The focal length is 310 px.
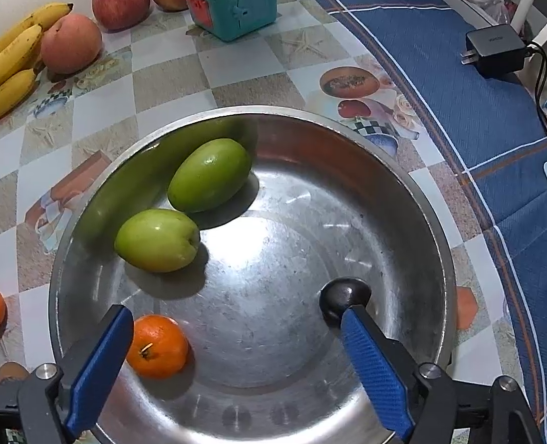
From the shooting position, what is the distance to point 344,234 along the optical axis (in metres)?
0.192

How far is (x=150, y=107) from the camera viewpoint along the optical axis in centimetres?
23.3

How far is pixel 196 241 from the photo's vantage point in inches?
6.67

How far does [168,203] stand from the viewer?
0.199 metres

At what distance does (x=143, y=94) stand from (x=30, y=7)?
28.1 cm

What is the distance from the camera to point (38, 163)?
8.58 inches

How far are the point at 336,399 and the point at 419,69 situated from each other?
0.288m

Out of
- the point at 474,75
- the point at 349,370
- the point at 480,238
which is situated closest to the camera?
the point at 349,370

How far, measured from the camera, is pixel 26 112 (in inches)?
9.64

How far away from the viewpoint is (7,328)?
16.7 centimetres

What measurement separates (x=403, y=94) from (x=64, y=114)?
320 millimetres

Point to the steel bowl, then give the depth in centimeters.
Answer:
(430, 243), 15.7 centimeters

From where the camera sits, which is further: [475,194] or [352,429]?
[475,194]

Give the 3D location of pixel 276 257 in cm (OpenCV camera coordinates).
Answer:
(0.2, 2.2, 18.8)

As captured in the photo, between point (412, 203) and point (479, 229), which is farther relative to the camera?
point (479, 229)

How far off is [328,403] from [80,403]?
0.466 ft

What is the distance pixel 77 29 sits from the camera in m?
0.223

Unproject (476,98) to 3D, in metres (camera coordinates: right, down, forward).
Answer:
(0.206, -0.122, 0.238)
